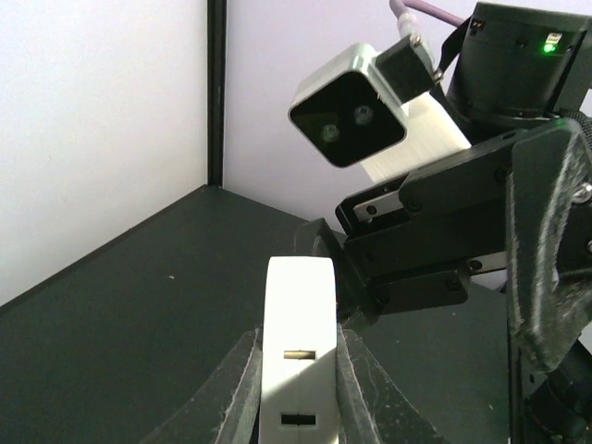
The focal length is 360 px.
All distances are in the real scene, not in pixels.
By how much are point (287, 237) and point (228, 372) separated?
0.70m

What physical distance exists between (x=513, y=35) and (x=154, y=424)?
49.8 centimetres

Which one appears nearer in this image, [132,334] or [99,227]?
[132,334]

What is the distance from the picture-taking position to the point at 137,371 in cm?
47.9

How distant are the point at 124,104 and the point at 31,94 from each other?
158 mm

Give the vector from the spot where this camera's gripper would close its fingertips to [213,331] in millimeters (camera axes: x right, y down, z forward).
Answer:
(-127, 128, 452)

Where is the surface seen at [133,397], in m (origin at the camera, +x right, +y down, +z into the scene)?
(-0.204, 0.216, 0.450)

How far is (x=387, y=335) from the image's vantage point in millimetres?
588

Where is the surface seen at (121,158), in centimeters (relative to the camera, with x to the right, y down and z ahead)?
(-32.4, -12.3, 66.8)

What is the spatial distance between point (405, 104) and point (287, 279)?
4.48 inches

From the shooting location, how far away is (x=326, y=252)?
187 millimetres

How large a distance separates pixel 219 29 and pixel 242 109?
0.555ft

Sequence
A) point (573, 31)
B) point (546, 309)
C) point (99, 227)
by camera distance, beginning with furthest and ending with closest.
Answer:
point (99, 227)
point (573, 31)
point (546, 309)

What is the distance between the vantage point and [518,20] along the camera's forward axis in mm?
173

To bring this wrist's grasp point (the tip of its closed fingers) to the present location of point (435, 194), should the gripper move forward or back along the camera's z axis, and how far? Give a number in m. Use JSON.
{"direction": "forward", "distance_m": 0.067}

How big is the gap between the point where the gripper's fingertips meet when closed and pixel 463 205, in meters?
0.10

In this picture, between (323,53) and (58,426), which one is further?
(323,53)

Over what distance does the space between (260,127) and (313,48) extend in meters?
0.21

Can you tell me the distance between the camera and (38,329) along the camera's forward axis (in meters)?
0.51

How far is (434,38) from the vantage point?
60.0cm

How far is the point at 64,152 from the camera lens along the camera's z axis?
1.844 feet

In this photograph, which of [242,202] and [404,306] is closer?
[404,306]

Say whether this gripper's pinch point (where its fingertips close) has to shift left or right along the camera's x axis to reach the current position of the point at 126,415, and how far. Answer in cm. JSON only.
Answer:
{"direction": "left", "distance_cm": 20.5}

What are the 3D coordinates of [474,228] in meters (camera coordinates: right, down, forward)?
(0.081, 0.002, 0.165)

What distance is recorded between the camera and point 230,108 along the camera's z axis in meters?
0.85

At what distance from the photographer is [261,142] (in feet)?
2.78

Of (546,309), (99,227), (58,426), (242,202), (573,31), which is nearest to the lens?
(546,309)
